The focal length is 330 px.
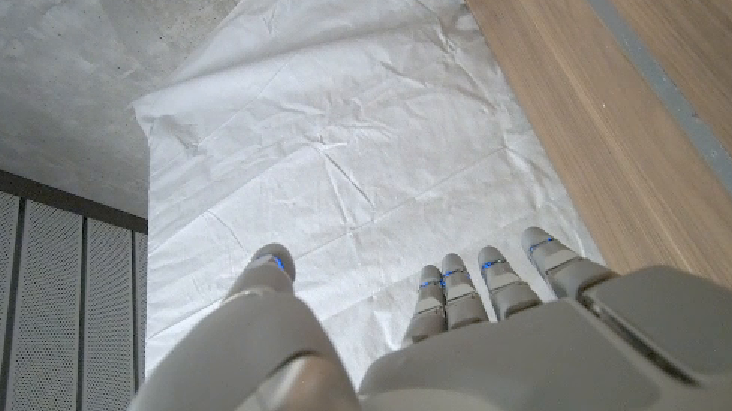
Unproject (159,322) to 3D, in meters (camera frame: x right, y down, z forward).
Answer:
(-0.424, 0.223, 0.682)

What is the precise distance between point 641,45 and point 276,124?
64.5 centimetres

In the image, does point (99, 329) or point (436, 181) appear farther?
point (99, 329)

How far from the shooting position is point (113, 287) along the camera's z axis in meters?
1.377

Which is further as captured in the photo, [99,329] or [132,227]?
[132,227]

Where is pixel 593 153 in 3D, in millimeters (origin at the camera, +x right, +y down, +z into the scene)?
(253, -52, 365)

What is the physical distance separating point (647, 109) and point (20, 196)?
1756 millimetres

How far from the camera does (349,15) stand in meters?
0.778

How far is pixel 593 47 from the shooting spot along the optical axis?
0.304 meters

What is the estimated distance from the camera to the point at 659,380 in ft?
0.159

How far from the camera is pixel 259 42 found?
876 mm

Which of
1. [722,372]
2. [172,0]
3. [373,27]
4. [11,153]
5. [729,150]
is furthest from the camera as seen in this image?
[11,153]

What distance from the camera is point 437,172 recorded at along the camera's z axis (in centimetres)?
57.4

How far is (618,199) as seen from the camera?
344mm

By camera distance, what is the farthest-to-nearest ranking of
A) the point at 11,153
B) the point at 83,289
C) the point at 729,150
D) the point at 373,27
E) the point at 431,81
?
the point at 83,289 > the point at 11,153 > the point at 373,27 > the point at 431,81 > the point at 729,150

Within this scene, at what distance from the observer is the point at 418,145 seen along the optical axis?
0.601 metres

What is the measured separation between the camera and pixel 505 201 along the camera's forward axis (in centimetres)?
51.2

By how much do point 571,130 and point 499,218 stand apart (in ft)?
0.495

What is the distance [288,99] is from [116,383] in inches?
47.86

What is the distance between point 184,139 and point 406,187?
611mm

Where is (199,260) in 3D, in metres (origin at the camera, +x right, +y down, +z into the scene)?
(-0.346, 0.109, 0.701)

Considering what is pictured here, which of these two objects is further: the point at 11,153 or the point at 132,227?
the point at 132,227

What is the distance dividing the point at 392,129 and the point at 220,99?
18.93 inches
